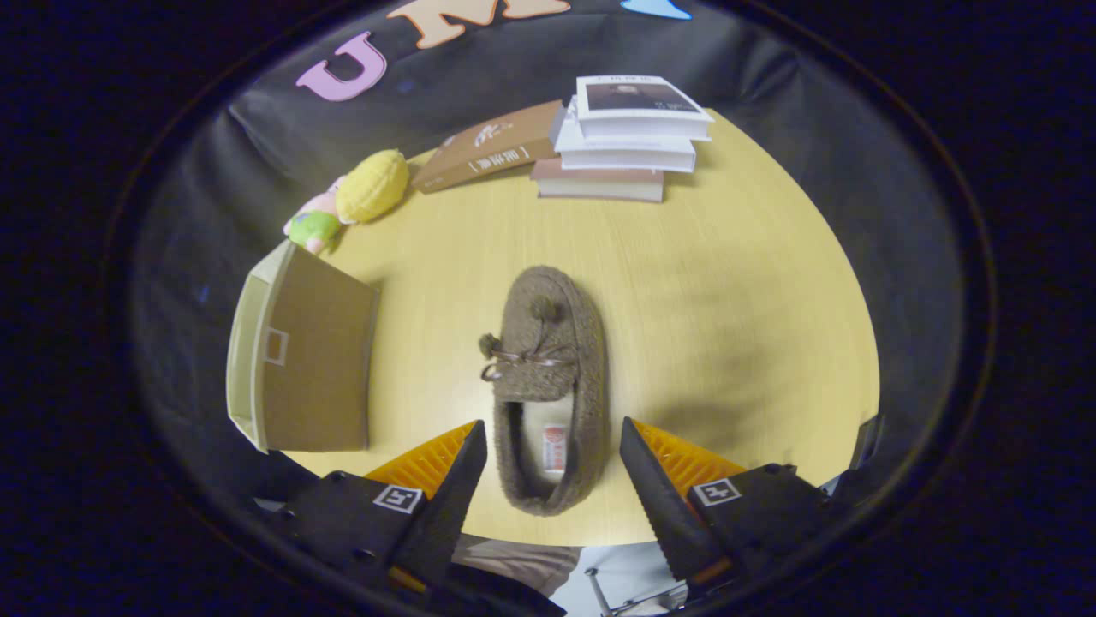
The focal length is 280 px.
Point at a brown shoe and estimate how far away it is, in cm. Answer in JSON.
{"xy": [552, 376], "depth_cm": 18.5}
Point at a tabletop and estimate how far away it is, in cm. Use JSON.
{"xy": [729, 283], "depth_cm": 24.3}
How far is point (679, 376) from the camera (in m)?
0.229
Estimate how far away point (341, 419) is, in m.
0.262
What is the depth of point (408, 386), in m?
0.303
